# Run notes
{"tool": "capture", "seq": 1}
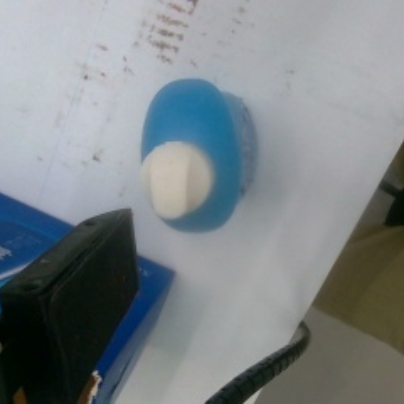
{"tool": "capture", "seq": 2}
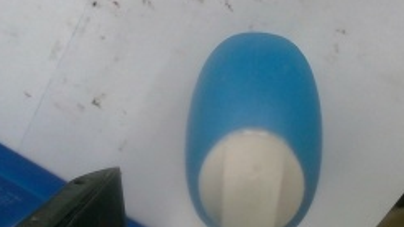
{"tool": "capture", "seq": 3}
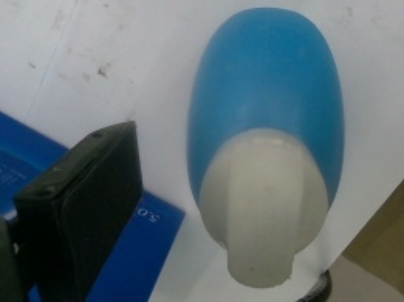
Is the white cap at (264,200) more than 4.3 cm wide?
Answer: Nope
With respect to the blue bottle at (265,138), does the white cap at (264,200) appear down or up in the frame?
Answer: Down
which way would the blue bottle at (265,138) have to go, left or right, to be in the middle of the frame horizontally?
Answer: Left
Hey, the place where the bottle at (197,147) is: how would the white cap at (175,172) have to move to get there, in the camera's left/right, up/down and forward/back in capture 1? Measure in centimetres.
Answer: Right 0.7 cm, up 1.3 cm, forward 1.2 cm
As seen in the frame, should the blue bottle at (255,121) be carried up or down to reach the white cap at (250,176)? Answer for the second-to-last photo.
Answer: Down
